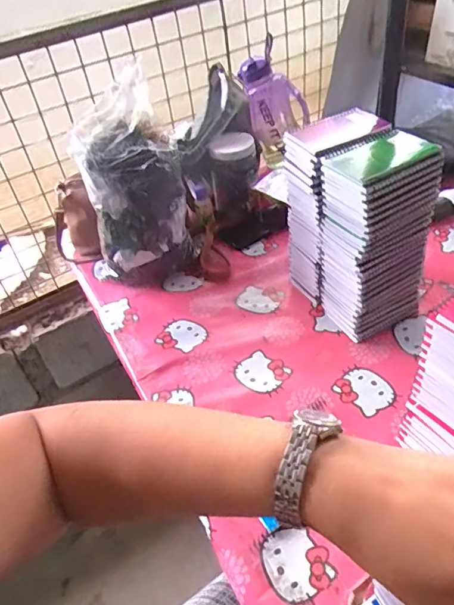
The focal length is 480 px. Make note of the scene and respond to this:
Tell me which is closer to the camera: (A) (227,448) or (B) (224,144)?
(A) (227,448)

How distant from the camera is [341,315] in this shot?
0.760 m

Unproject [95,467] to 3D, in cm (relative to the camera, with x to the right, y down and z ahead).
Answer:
(-8.6, 10.9, 31.2)

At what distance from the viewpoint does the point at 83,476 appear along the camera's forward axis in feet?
1.035

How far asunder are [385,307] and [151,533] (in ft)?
2.941

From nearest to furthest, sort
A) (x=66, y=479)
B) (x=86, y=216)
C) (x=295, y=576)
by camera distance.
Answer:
(x=66, y=479), (x=295, y=576), (x=86, y=216)

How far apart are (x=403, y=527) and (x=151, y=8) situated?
3.307 feet

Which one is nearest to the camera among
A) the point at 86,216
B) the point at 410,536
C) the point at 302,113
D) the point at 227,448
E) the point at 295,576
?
the point at 410,536

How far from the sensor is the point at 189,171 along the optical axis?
1.021 meters

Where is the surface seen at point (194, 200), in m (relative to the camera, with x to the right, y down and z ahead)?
(-0.068, -0.212, 0.993)

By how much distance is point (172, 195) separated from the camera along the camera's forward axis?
82.1cm

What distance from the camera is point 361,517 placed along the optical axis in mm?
234

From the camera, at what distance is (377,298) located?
71.5 cm

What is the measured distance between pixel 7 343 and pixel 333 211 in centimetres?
83.9

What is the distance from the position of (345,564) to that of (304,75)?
1105mm

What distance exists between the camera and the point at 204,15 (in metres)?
1.008

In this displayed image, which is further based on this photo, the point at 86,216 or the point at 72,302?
the point at 72,302

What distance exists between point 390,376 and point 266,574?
328mm

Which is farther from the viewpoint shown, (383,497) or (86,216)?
(86,216)

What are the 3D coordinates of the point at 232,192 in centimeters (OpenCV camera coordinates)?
(1.2, -23.9, 103.4)

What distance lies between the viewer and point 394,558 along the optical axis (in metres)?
0.226

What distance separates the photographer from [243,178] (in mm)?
1009

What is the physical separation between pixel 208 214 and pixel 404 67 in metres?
0.614
